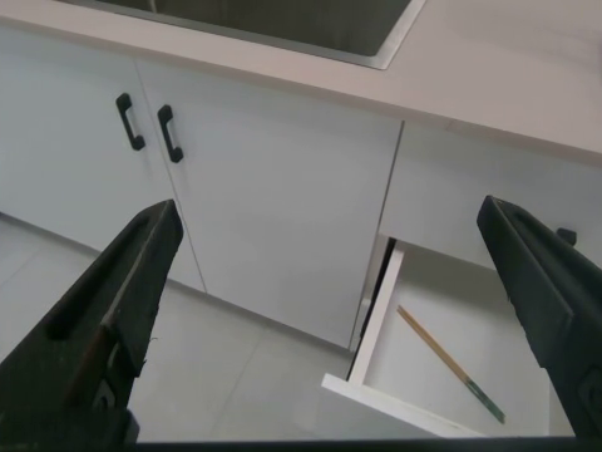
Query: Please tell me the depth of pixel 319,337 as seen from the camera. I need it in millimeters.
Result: ~1031 mm.
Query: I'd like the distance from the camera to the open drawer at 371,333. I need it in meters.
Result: ~0.55 m.
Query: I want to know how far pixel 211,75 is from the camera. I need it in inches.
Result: ~20 in.
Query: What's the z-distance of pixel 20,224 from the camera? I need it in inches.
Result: ~48 in.
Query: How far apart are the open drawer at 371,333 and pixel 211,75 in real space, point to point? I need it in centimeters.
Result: ~40 cm.
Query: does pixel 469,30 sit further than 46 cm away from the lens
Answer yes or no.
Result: Yes.
